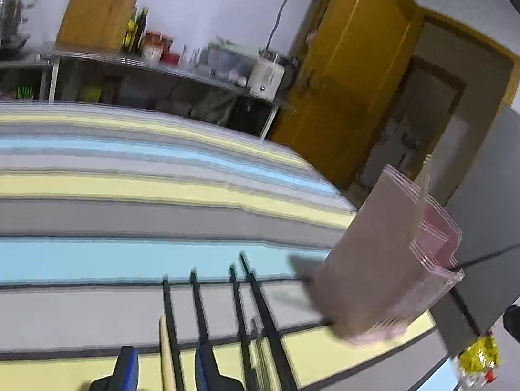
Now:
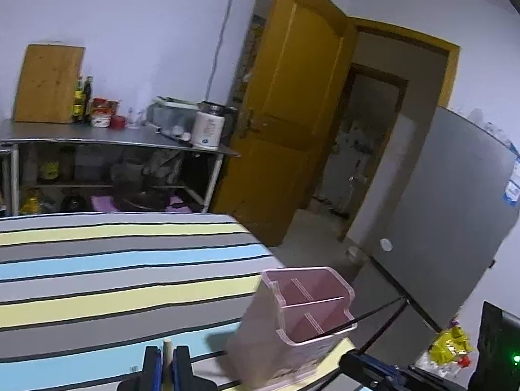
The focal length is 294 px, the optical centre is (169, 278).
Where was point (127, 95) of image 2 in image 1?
[182, 34]
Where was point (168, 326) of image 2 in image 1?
[242, 232]
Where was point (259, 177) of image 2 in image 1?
[310, 141]
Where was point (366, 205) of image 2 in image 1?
hidden
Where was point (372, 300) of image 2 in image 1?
hidden
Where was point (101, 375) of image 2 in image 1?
[140, 276]
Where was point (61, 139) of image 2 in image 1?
[108, 60]
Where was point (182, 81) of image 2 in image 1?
[242, 31]
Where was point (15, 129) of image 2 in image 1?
[58, 48]
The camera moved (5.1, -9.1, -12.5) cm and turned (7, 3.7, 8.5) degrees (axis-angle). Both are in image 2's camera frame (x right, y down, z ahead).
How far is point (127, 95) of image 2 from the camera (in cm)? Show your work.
Match in image 1: (182, 34)
Lens distortion: too large to triangulate
Estimated depth ≈ 142.5 cm
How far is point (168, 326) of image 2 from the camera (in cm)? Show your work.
Match in image 1: (242, 232)
Lens distortion: small
With the camera's turn undone = (242, 232) rotated by (-7, -3.7, -8.5) degrees = (217, 260)
Parallax in y = 260 − 326 = -66 px
Pixels from centre = 260 − 278 = -18 px
Depth = (focal length × move down − pixels from centre × move ahead) / parallax = (294 × (-9.1) − (-18) × (-12.5)) / (-66) = (-2675.4 − 225) / (-66) = -2900.4 / (-66) = 43.9 cm
